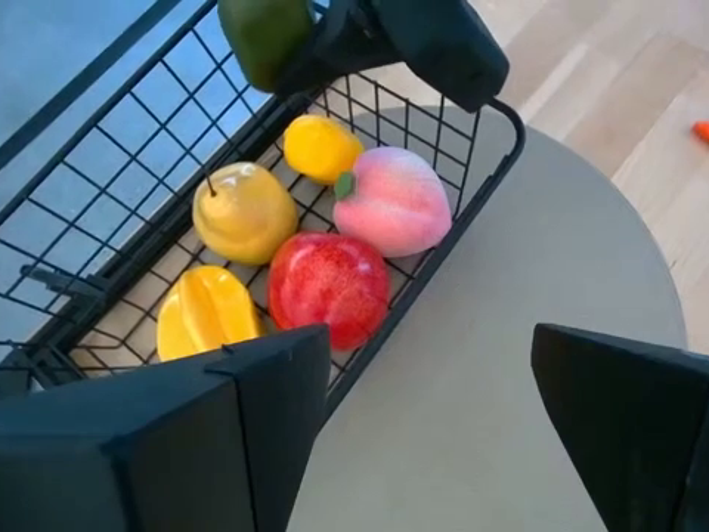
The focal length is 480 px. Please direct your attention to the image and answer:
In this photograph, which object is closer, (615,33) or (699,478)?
(699,478)

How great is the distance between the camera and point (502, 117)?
0.397 metres

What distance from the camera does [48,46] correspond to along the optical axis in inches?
66.91

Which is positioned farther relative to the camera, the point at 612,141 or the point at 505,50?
the point at 505,50

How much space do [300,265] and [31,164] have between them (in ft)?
5.246

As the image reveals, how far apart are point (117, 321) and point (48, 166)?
13.8cm

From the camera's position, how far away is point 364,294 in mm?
305

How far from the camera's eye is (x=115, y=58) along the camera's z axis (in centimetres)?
163.9

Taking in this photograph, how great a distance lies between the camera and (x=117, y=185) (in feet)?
4.755

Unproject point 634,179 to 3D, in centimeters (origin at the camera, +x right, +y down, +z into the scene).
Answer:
(22.1, -6.8, 36.3)

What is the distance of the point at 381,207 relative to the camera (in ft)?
1.022

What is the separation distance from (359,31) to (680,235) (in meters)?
0.282

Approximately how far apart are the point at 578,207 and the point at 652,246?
61 mm

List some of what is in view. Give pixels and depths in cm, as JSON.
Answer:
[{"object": "yellow pear", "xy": [242, 212], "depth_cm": 32.9}, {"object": "orange mango", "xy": [210, 314], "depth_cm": 33.0}, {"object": "lemon", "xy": [319, 145], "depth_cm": 36.6}, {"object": "red apple", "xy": [328, 284], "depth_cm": 30.2}]

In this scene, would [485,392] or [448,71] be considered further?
[485,392]

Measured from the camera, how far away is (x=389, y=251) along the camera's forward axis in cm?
32.1

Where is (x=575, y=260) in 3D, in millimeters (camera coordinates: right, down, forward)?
(167, -4, 350)

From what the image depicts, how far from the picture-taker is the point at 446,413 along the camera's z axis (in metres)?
0.331
